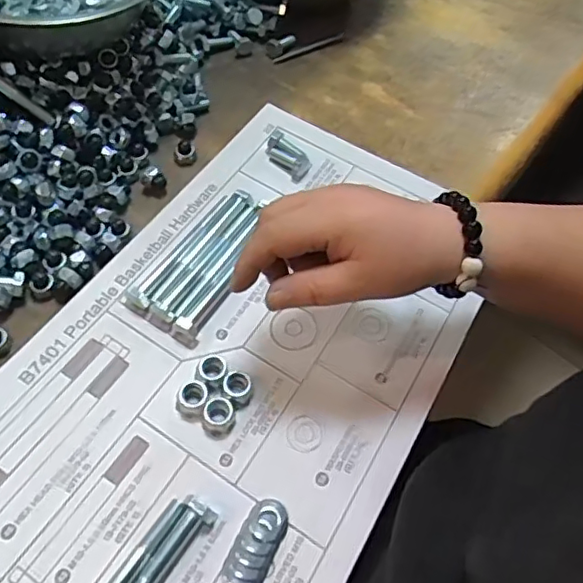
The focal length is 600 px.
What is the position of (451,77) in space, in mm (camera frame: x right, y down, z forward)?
(153, -206, 558)

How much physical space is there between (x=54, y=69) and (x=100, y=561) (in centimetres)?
33.5

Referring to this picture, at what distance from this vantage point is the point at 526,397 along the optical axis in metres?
1.083

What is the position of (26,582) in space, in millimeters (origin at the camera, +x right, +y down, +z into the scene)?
(-129, 139, 314)

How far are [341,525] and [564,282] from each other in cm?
17.5

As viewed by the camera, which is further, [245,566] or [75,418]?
[75,418]

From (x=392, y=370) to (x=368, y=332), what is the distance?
0.092 feet

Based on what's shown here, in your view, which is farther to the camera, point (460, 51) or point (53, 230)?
point (460, 51)

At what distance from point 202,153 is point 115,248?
0.120 metres

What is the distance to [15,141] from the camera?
1.387 feet

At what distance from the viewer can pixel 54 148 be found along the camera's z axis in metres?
0.426

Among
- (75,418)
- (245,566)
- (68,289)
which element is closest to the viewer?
(245,566)

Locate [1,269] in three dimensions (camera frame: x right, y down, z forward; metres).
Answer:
(-0.195, -0.016, 0.406)

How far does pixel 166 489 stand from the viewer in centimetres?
34.2

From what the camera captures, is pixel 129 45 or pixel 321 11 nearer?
pixel 129 45

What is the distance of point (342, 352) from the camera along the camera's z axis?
391 millimetres

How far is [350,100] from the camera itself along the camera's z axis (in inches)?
20.91

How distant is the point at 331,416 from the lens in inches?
14.63

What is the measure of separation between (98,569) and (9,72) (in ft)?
1.097

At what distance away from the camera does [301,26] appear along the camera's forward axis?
1.851 ft

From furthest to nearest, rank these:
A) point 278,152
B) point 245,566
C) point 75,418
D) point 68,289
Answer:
point 278,152, point 68,289, point 75,418, point 245,566

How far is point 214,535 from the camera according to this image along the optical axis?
13.10 inches

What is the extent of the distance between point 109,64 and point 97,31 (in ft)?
0.091
